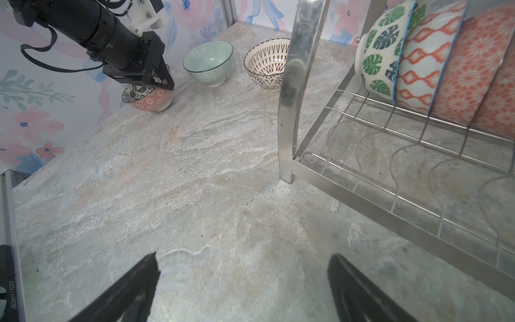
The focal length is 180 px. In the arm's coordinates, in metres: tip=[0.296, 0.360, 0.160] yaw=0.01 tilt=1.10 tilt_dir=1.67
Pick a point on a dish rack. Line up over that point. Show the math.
Dish rack: at (422, 172)
Where the gripper would land: (265, 282)
Gap right in the picture ≈ 0.219 m
Gap up in the picture ≈ 0.110 m
Picture right, in the arm's axes = (cos(yaw), sin(yaw)) = (cos(0.01), sin(0.01)) = (1.000, 0.010)
Picture up, in the arm's axes = (-sin(yaw), cos(yaw)) = (-0.010, 1.000)
Move = gap right × picture right + gap up × picture up = 0.219 × (1.000, 0.010) + 0.110 × (-0.010, 1.000) = (0.218, 0.112) m
Goal = tip + move = (0.296, 0.360) + (0.218, 0.112) = (0.514, 0.472) m
Length of the move = √(0.218² + 0.112²) = 0.245 m
Lined up before the move (within 0.02 m)? 0.245 ≥ 0.02, so no
